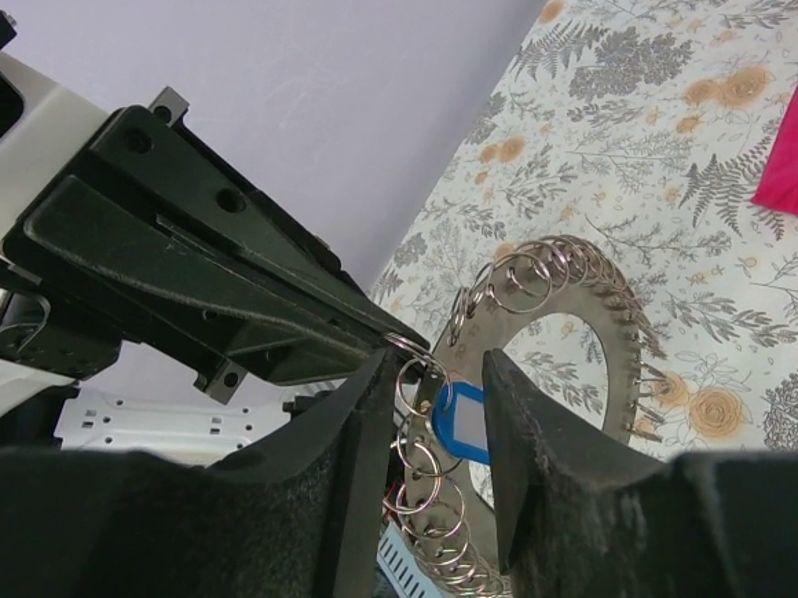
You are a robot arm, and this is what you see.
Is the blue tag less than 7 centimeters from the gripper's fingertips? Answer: Yes.
